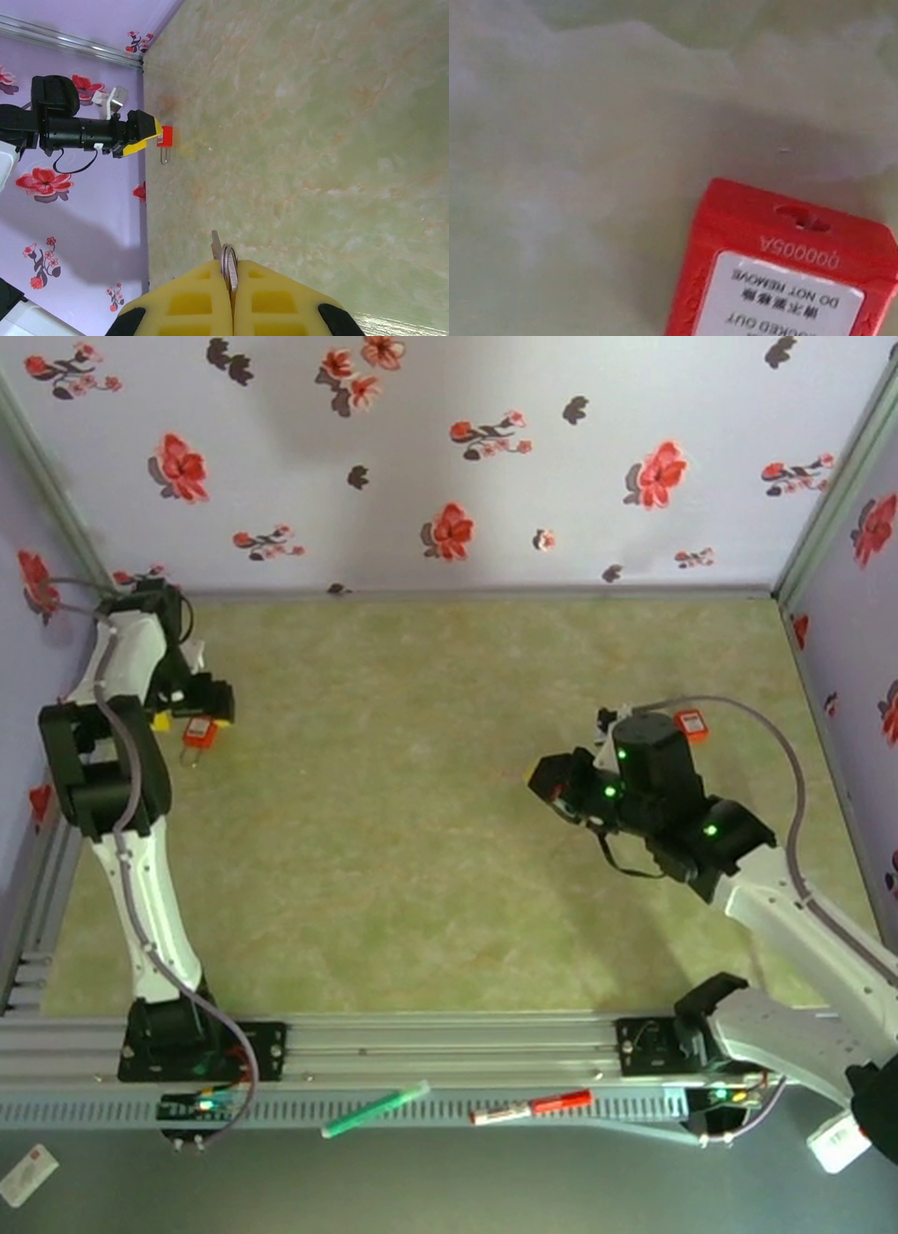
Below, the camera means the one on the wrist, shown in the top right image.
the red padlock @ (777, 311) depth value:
10 centimetres
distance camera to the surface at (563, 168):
12 centimetres
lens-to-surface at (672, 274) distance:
13 centimetres
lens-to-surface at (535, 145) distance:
12 centimetres
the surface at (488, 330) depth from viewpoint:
14 centimetres
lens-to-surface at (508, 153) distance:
13 centimetres
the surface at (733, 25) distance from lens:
11 centimetres
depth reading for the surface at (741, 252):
10 centimetres
